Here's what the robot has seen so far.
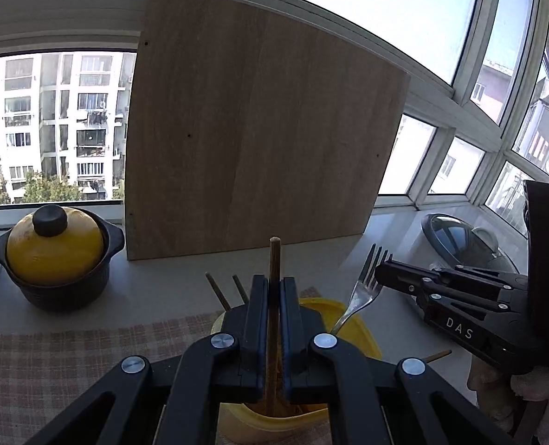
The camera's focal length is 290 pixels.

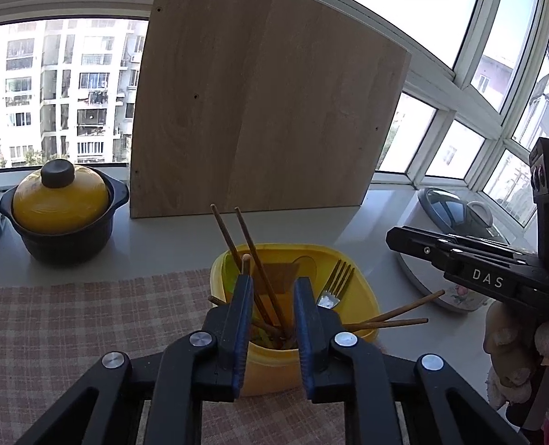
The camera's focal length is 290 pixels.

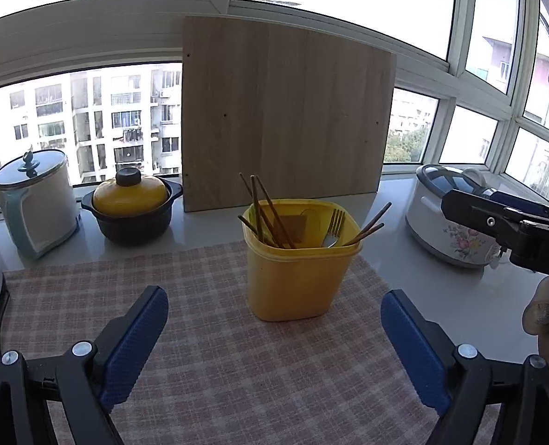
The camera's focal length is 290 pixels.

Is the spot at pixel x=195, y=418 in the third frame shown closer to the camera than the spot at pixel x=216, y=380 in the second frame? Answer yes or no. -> No
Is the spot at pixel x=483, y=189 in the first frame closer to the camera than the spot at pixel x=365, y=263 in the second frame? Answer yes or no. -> No
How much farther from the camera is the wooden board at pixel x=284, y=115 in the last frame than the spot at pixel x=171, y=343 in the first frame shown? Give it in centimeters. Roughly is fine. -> 27cm
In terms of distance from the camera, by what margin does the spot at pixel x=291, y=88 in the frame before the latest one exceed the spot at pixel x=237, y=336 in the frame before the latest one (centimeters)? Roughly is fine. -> 37cm
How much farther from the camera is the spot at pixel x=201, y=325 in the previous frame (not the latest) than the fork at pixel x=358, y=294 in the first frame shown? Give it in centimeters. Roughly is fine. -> 10cm
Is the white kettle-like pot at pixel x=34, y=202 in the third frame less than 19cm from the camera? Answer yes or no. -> No
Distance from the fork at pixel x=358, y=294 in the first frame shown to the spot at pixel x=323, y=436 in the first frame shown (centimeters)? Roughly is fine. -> 20cm
